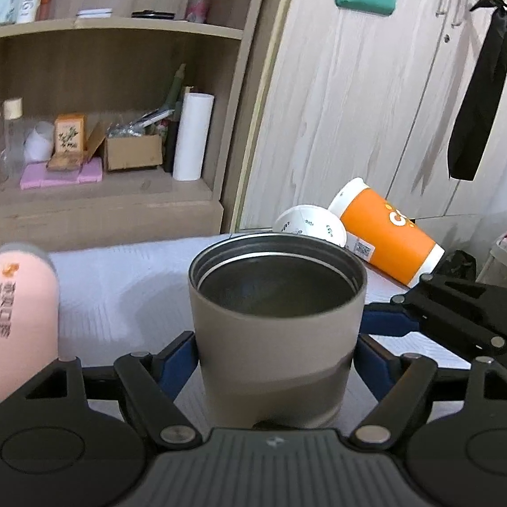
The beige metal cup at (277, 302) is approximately 60 mm in width.
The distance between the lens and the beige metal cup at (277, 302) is 151 mm.
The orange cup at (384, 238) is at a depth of 347 mm.
